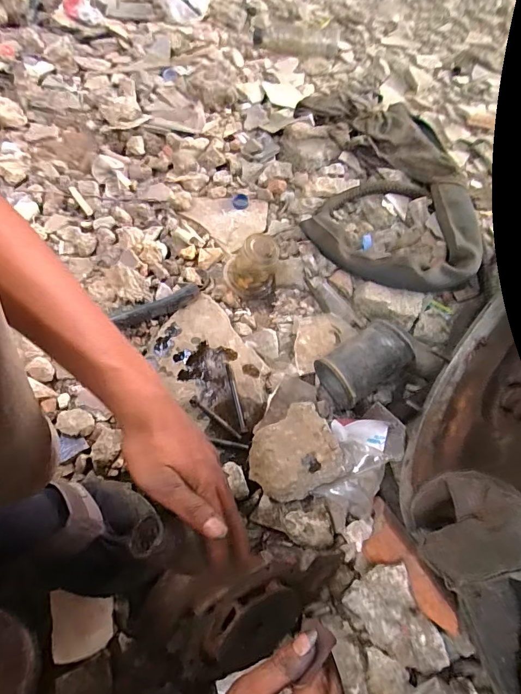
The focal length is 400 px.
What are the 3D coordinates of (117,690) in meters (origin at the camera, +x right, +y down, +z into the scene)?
(-0.144, 0.347, 0.407)

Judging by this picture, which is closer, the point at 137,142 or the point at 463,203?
the point at 463,203

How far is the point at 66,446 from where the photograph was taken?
52.5 centimetres

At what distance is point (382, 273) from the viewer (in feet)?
2.03

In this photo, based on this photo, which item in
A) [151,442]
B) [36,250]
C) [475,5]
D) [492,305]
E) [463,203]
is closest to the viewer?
[36,250]

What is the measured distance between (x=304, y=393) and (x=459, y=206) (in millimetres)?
399

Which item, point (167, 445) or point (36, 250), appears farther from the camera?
point (167, 445)

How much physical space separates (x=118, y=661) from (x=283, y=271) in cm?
55.4

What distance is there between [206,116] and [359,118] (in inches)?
11.67

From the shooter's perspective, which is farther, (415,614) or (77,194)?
(77,194)

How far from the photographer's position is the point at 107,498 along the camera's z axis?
453mm

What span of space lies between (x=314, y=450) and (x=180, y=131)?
0.66 metres

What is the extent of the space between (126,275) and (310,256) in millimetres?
297

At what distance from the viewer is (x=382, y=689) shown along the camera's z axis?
417mm

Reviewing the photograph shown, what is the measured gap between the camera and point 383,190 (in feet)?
2.37

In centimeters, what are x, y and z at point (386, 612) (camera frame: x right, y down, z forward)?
(13.5, 28.4, 43.1)

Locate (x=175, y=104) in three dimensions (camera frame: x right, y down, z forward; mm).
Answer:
(-177, -503, 835)

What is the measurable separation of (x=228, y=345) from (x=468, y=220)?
42.8cm

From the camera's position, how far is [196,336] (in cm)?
59.6

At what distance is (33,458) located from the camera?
1.080 feet

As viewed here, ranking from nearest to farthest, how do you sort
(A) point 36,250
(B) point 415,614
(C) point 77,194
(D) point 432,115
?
(A) point 36,250 → (B) point 415,614 → (C) point 77,194 → (D) point 432,115

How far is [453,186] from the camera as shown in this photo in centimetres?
67.7

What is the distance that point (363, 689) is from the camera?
1.316ft
